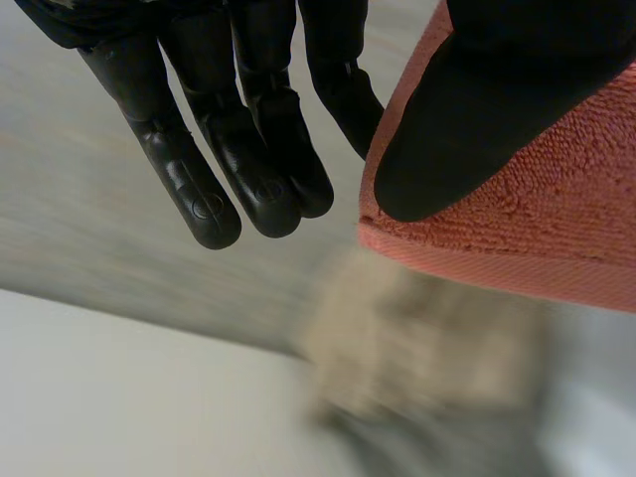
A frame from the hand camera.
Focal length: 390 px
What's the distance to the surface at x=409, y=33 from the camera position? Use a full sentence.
From the viewpoint of this photo, the surface at x=409, y=33 is 63.7 cm away.
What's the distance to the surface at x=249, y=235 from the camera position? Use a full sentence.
From the viewpoint of this photo, the surface at x=249, y=235 is 65.3 cm away.
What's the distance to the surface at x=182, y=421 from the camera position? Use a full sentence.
From the viewpoint of this photo, the surface at x=182, y=421 is 47.3 cm away.
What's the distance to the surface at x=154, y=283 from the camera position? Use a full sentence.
From the viewpoint of this photo, the surface at x=154, y=283 is 63.8 cm away.
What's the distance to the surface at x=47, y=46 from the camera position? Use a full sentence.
From the viewpoint of this photo, the surface at x=47, y=46 is 54.2 cm away.
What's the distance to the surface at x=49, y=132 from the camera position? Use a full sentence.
From the viewpoint of this photo, the surface at x=49, y=132 is 56.4 cm away.
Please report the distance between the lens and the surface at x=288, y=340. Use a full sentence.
From the viewpoint of this photo, the surface at x=288, y=340 is 70.6 cm away.
